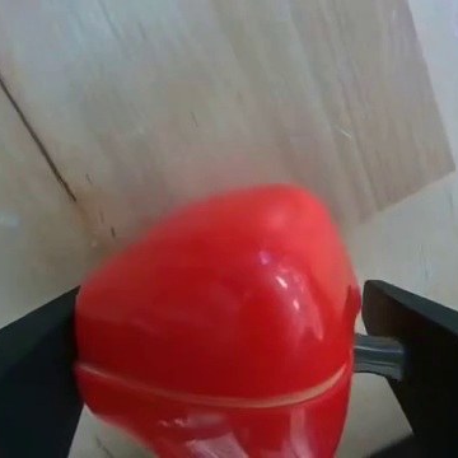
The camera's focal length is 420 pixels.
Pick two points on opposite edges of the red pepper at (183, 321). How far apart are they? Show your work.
True size ≈ 5.6 cm
Edges: (75, 321), (354, 321)
Apparent size = 354 - 75 = 279 px
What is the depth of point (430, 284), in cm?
12.6
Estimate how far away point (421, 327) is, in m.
0.084
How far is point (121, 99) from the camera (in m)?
0.097
